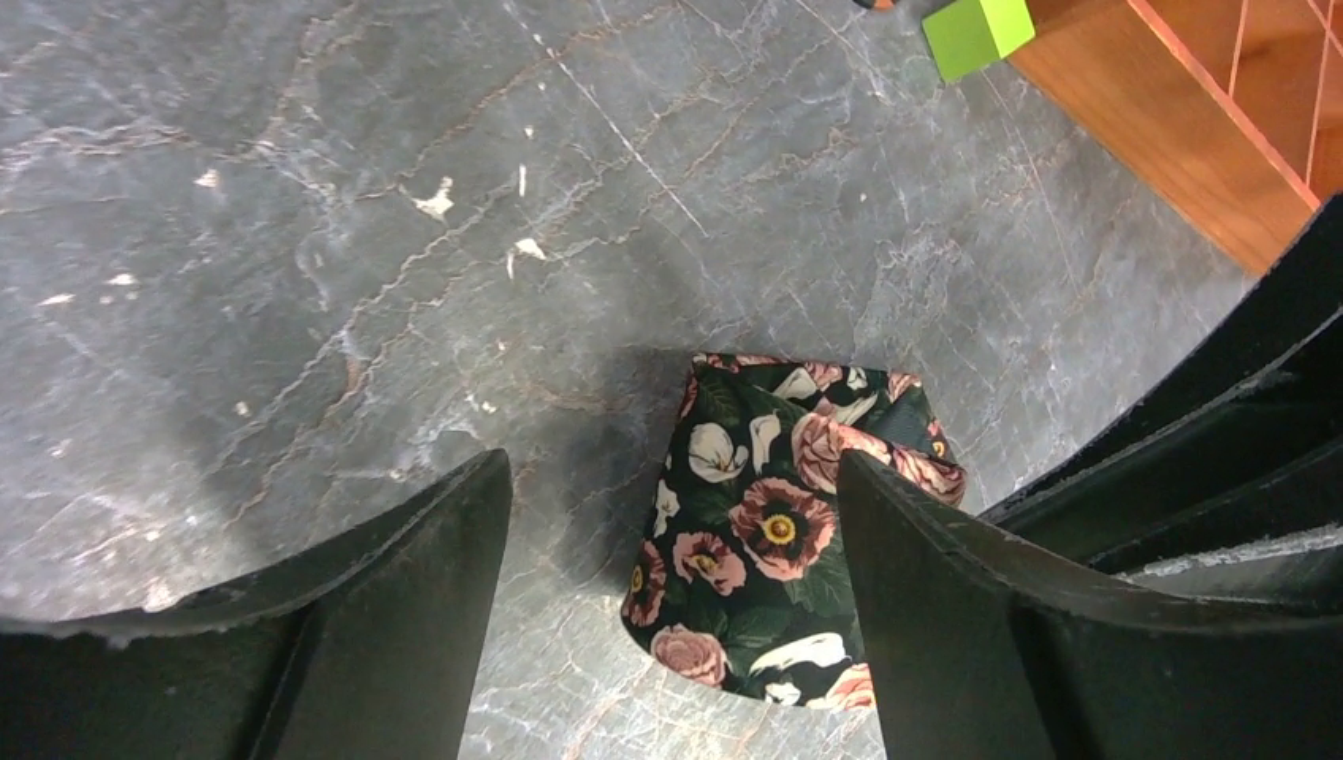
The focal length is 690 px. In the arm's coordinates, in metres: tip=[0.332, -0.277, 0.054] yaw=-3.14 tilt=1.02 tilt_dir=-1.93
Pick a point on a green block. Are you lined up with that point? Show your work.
Green block: pixel (976, 30)
Where the gripper would land, going straight down: (595, 456)
Offset right in the picture ~ 0.135 m
Offset up in the picture ~ 0.146 m
Picture right, in the arm's axes = (cos(yaw), sin(yaw)) = (cos(-3.14), sin(-3.14)) = (-1.000, -0.002)
Picture up, in the arm's axes = (-sin(yaw), cos(yaw)) = (0.002, -1.000)
Move = offset right * picture right + offset up * picture up = 0.135 * (-1.000, -0.002) + 0.146 * (0.002, -1.000) = (-0.135, -0.146) m
New position = tip + move = (0.332, -0.277) + (-0.135, -0.146) = (0.197, -0.423) m
Distance to move = sqrt((-0.135)**2 + (-0.146)**2) = 0.199 m
Lined up (within 0.02 m)? 0.199 >= 0.02, so no
